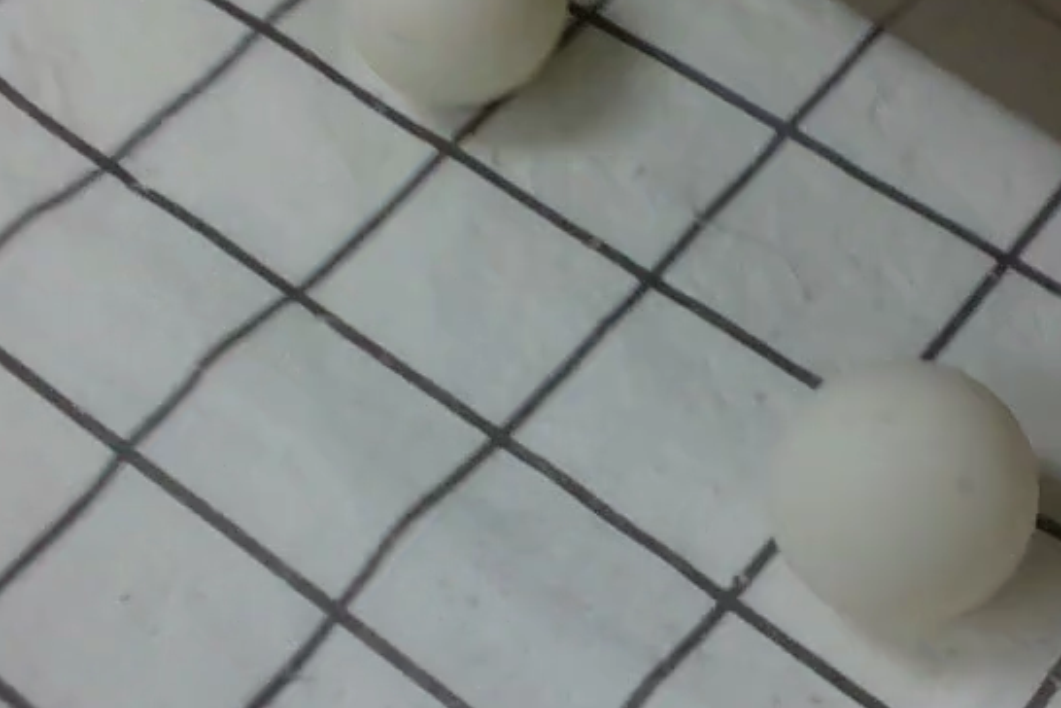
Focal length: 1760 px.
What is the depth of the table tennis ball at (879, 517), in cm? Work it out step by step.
True span: about 3.9 cm
Endpoints: (809, 588), (998, 400)
Apparent span = sqrt((998 - 809)^2 + (588 - 400)^2) = 267 px
Distance from the camera = focal length * true span / apparent span = 1760 * 3.9 / 267 = 25.7 cm
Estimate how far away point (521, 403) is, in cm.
29.9
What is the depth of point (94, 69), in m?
0.34
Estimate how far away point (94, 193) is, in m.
0.33
